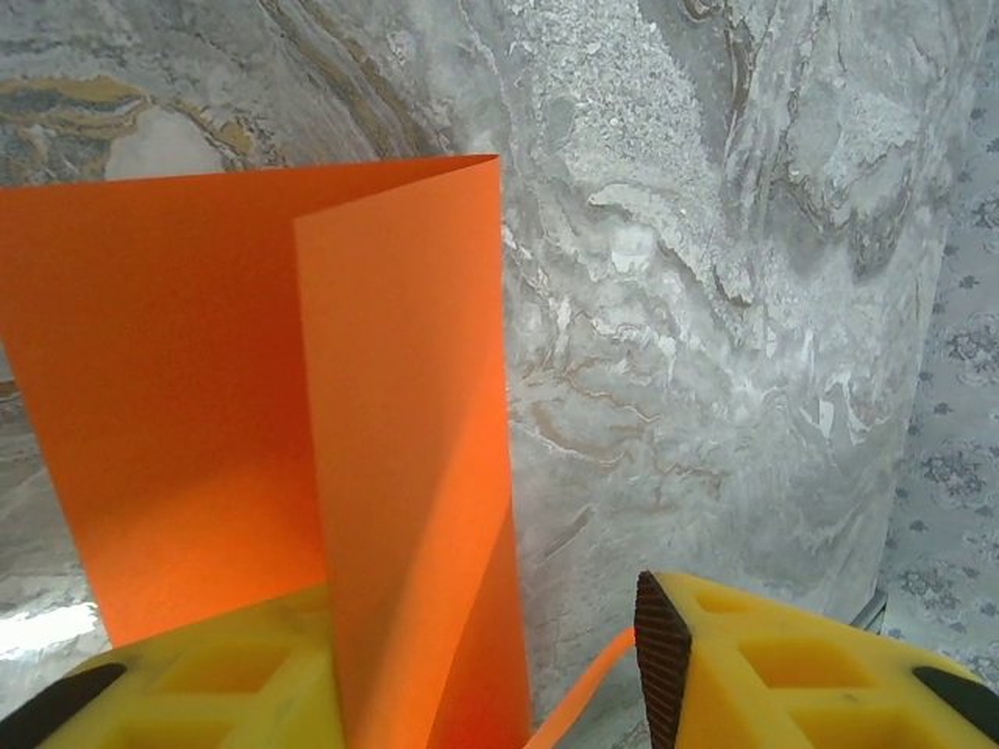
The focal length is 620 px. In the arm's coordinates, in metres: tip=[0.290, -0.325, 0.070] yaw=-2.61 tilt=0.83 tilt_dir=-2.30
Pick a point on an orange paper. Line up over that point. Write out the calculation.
Orange paper: at (255, 354)
Spot straight below the gripper: (325, 500)
Error right in the picture ≈ -0.015 m
Error up in the picture ≈ 0.034 m
Picture right, in the arm's axes = (cos(yaw), sin(yaw)) = (cos(-2.61), sin(-2.61)) = (-0.862, -0.507)
Picture up, in the arm's axes = (-sin(yaw), cos(yaw)) = (0.507, -0.862)
Move = error right × picture right + error up × picture up = -0.015 × (-0.862, -0.507) + 0.034 × (0.507, -0.862) = (0.030, -0.022) m
Goal = tip + move = (0.290, -0.325) + (0.030, -0.022) = (0.320, -0.347) m
Length of the move = √(0.030² + (-0.022)²) = 0.037 m
Lined up already (within 0.02 m)? 0.037 ≥ 0.02, so no
